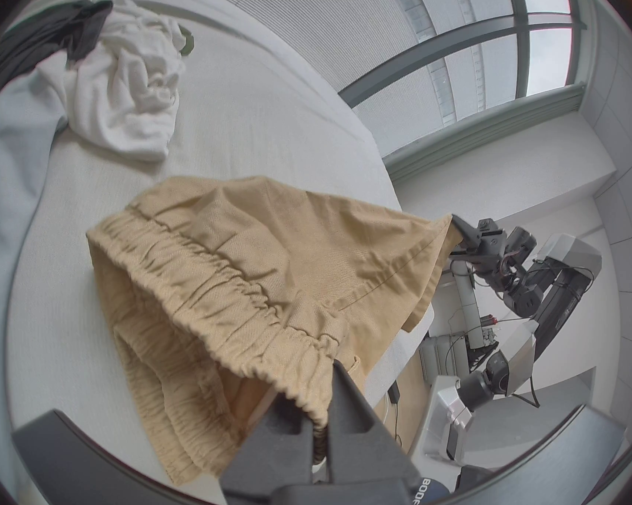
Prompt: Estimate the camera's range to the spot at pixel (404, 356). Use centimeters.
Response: 45.8 cm

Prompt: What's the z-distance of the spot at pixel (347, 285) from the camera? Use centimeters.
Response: 22.0 cm

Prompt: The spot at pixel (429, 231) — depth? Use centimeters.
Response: 24.0 cm

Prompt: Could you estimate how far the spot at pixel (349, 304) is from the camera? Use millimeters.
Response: 212 mm

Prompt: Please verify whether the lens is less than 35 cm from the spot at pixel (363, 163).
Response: No

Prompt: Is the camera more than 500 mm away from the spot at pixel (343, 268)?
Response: No

